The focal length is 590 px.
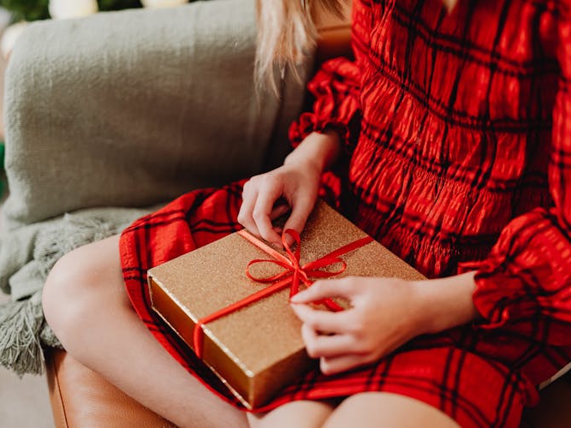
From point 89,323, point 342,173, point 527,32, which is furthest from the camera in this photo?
point 342,173

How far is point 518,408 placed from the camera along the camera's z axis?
0.56 meters

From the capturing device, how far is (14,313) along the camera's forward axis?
778 mm

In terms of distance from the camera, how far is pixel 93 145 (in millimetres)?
860

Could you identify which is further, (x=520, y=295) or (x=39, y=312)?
(x=39, y=312)

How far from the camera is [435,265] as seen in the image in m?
0.67

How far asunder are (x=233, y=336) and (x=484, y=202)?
0.98 ft

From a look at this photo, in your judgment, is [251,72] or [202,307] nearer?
[202,307]

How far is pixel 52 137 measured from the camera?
0.84 metres

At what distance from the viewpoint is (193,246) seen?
0.67 metres

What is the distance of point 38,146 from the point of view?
2.73 ft

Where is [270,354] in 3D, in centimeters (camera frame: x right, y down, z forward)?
(-1, 12, 51)

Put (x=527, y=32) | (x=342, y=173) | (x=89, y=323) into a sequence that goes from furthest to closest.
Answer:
(x=342, y=173) > (x=89, y=323) > (x=527, y=32)

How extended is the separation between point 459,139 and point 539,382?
0.86 ft

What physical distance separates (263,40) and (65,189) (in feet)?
1.19

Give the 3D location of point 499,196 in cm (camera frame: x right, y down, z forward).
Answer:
(22, -2, 62)

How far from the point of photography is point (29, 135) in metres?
0.83

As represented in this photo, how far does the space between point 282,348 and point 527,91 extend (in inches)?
13.0

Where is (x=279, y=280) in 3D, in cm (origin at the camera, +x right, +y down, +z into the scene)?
(-1, 7, 58)

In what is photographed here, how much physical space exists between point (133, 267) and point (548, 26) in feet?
1.57

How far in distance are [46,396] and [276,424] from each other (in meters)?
0.68

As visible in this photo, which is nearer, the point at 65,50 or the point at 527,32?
the point at 527,32

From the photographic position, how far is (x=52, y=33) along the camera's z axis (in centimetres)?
83
